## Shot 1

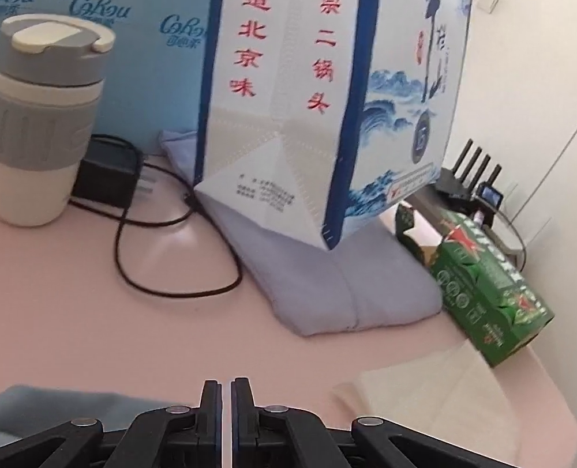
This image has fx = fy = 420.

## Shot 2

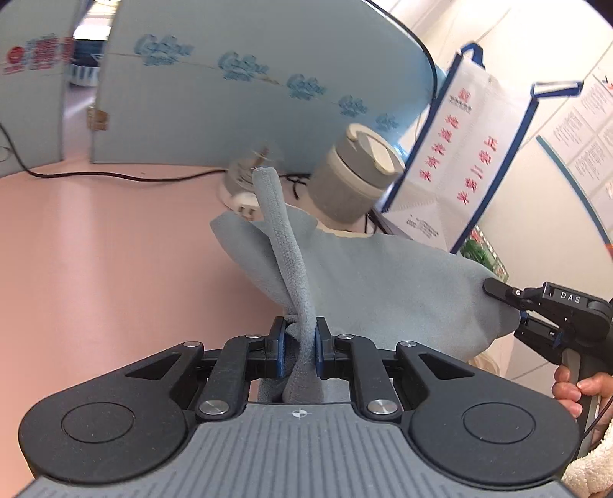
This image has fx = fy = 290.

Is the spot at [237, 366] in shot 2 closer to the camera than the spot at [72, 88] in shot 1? yes
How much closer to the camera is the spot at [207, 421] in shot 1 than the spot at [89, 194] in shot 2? 14.8 centimeters
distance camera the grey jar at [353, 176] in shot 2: around 28.5 centimeters
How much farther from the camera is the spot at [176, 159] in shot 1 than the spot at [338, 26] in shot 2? 18.5 centimeters
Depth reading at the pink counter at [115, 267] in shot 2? around 21.9 centimeters
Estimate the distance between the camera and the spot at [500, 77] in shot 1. around 150.6 centimeters
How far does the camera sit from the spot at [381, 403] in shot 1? around 26.8 centimeters
